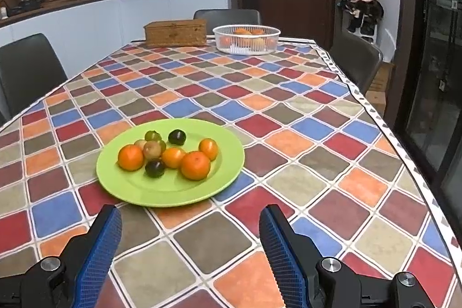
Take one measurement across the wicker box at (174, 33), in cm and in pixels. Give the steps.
True size ~ 25.4 cm
Edges: (145, 34), (206, 32)
Size in pixels = sqrt((206 - 145)**2 + (34 - 32)**2) = 61 px
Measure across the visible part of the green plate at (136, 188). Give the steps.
True size ~ 21.8 cm
Edges: (96, 162), (243, 162)
Size in pixels = 243 - 96 = 147 px
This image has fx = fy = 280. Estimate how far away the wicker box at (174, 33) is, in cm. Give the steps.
Depth = focal length * true size / size in pixels = 280 * 25.4 / 61 = 116.6 cm
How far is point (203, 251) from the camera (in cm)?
28.5
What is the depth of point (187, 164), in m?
0.37
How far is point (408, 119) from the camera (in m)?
1.63
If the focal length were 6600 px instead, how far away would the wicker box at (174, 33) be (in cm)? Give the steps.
Depth = focal length * true size / size in pixels = 6600 * 25.4 / 61 = 2748.2 cm
